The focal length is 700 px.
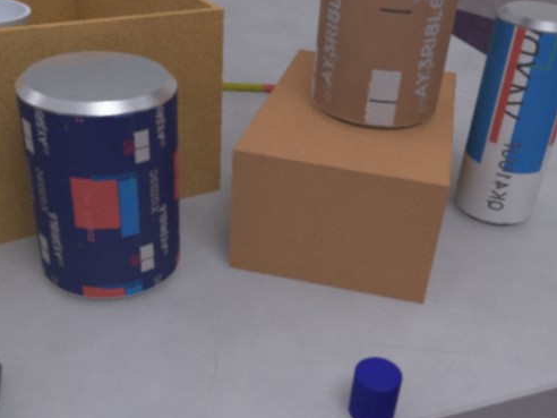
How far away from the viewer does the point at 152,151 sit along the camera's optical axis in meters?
0.330

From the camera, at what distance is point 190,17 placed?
15.74 inches

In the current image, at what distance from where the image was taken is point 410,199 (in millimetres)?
348

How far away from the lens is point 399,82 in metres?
0.370

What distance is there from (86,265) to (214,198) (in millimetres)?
129

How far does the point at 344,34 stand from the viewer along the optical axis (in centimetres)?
36.6

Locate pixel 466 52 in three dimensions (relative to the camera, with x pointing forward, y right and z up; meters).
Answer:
(0.762, 0.207, 0.171)

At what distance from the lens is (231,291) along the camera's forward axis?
1.238 feet

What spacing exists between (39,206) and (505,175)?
0.273 metres

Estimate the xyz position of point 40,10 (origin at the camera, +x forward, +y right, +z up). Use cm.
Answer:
(60.7, -20.2, 16.8)

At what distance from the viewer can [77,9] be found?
0.617 m

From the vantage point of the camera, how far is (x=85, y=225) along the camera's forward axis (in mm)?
336

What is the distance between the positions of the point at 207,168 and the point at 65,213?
13.7cm

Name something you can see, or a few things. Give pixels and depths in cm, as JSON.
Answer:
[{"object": "box", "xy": [340, 193], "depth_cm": 35.5}, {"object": "can", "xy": [387, 11], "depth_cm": 35.1}]
